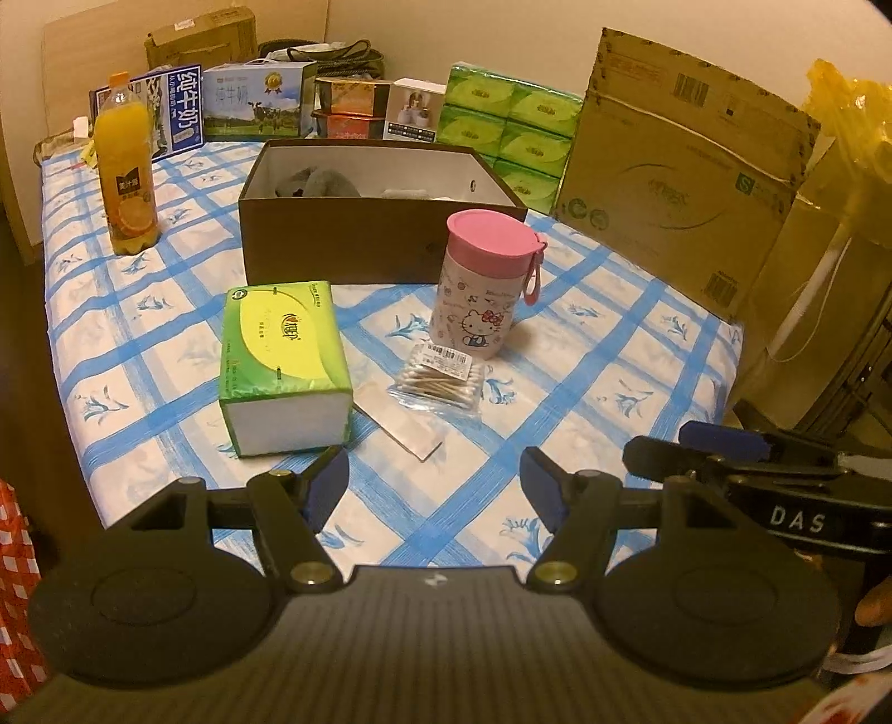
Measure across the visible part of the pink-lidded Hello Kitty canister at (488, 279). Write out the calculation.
True size ~ 15.2 cm
Edges: (476, 356), (500, 213)
Apparent size = sqrt((500 - 476)**2 + (356 - 213)**2) = 145 px
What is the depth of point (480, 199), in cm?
62.7
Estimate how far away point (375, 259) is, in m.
0.487
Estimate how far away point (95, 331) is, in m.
0.372
